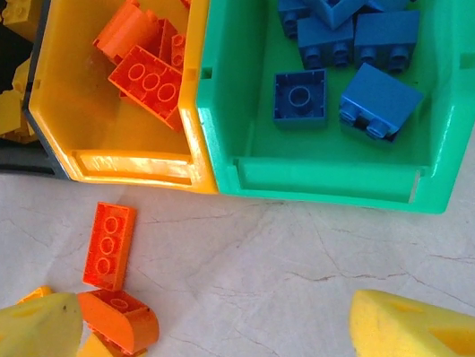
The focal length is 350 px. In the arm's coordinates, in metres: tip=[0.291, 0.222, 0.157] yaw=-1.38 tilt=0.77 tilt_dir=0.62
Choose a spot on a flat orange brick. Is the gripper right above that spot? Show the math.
Flat orange brick: pixel (109, 246)
Spot straight below the gripper: (299, 278)
Error right in the picture ≈ -0.143 m
Error up in the picture ≈ 0.024 m
Picture right, in the arm's axes = (cos(yaw), sin(yaw)) = (cos(-1.38), sin(-1.38)) = (0.190, -0.982)
Picture up, in the arm's axes = (-sin(yaw), cos(yaw)) = (0.982, 0.190)
Move = error right × picture right + error up × picture up = -0.143 × (0.190, -0.982) + 0.024 × (0.982, 0.190) = (-0.004, 0.145) m
Goal = tip + move = (0.291, 0.222) + (-0.004, 0.145) = (0.287, 0.367) m
Distance to move = √((-0.004)² + 0.145²) = 0.145 m
Lined up (within 0.02 m)? 0.145 ≥ 0.02, so no
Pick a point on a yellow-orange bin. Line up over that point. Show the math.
Yellow-orange bin: pixel (132, 167)
Spot straight below the gripper: (299, 278)
Error right in the picture ≈ -0.099 m
Error up in the picture ≈ 0.074 m
Picture right, in the arm's axes = (cos(yaw), sin(yaw)) = (cos(-1.38), sin(-1.38)) = (0.190, -0.982)
Picture up, in the arm's axes = (-sin(yaw), cos(yaw)) = (0.982, 0.190)
Move = error right × picture right + error up × picture up = -0.099 × (0.190, -0.982) + 0.074 × (0.982, 0.190) = (0.054, 0.111) m
Goal = tip + move = (0.291, 0.222) + (0.054, 0.111) = (0.345, 0.333) m
Distance to move = √(0.054² + 0.111²) = 0.123 m
Already lined up (within 0.02 m)? 0.123 ≥ 0.02, so no
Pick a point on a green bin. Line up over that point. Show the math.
Green bin: pixel (329, 180)
Spot straight below the gripper: (299, 278)
Error right in the picture ≈ 0.026 m
Error up in the picture ≈ 0.053 m
Picture right, in the arm's axes = (cos(yaw), sin(yaw)) = (cos(-1.38), sin(-1.38)) = (0.190, -0.982)
Picture up, in the arm's axes = (-sin(yaw), cos(yaw)) = (0.982, 0.190)
Move = error right × picture right + error up × picture up = 0.026 × (0.190, -0.982) + 0.053 × (0.982, 0.190) = (0.057, -0.015) m
Goal = tip + move = (0.291, 0.222) + (0.057, -0.015) = (0.348, 0.207) m
Distance to move = √(0.057² + (-0.015)²) = 0.059 m
Already lined up (within 0.02 m)? 0.059 ≥ 0.02, so no
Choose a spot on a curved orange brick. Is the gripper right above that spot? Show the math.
Curved orange brick: pixel (118, 319)
Spot straight below the gripper: (299, 278)
Error right in the picture ≈ -0.115 m
Error up in the picture ≈ -0.026 m
Picture right, in the arm's axes = (cos(yaw), sin(yaw)) = (cos(-1.38), sin(-1.38)) = (0.190, -0.982)
Picture up, in the arm's axes = (-sin(yaw), cos(yaw)) = (0.982, 0.190)
Move = error right × picture right + error up × picture up = -0.115 × (0.190, -0.982) + (-0.026) × (0.982, 0.190) = (-0.047, 0.108) m
Goal = tip + move = (0.291, 0.222) + (-0.047, 0.108) = (0.244, 0.330) m
Distance to move = √((-0.047)² + 0.108²) = 0.118 m
Lined up (within 0.02 m)? 0.118 ≥ 0.02, so no
